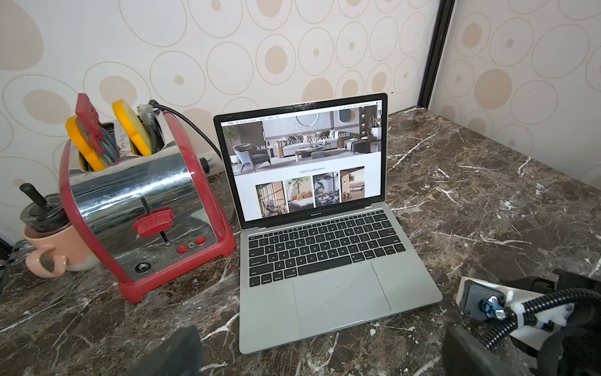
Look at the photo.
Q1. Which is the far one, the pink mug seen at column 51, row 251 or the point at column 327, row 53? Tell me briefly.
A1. The farther one is the point at column 327, row 53.

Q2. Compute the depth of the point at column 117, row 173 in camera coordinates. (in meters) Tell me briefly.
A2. I'd estimate 0.342 m.

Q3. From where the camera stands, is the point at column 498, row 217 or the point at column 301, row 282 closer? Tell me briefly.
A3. The point at column 301, row 282, by the look of it.

